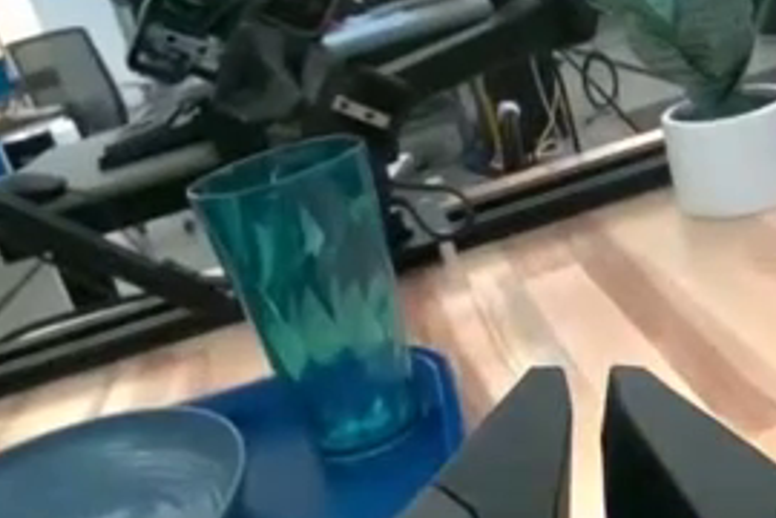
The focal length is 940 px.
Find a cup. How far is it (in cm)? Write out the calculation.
Location: (291, 211)
Edge pixels: (250, 324), (392, 277)
Size in the image = √((392 - 250)² + (324 - 277)²) = 150 px
Actual size ≈ 7.4 cm
Depth = focal length × actual size / size in the image = 940 × 7.4 / 150 = 46.4 cm
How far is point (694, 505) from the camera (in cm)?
7.6
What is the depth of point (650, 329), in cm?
55.3
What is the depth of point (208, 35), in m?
0.62
